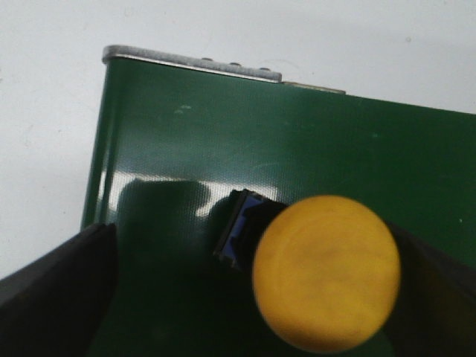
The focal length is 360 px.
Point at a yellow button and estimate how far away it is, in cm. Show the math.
Position in the image: (326, 265)
Edges: (253, 274), (399, 274)
Size in the image = 399 − 253 = 146 px
Physical size ≈ 3.8 cm
Distance from the camera = focal length × physical size ÷ size in the image = 360 × 3.8 ÷ 146 = 9.4 cm
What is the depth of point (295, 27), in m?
0.251
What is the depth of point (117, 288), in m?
0.148
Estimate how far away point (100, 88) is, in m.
0.226
